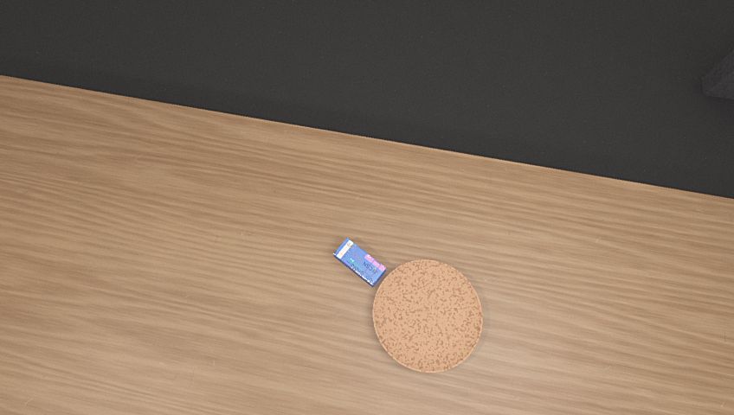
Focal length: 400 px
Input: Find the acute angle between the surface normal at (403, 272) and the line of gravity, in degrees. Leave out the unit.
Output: 24
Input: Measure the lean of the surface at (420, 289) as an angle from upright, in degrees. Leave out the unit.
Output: 90
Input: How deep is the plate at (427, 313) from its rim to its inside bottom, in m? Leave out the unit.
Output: 0.008
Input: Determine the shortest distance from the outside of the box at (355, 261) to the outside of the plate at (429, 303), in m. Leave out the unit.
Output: 0.006
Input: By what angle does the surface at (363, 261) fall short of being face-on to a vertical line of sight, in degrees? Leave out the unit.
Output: 0
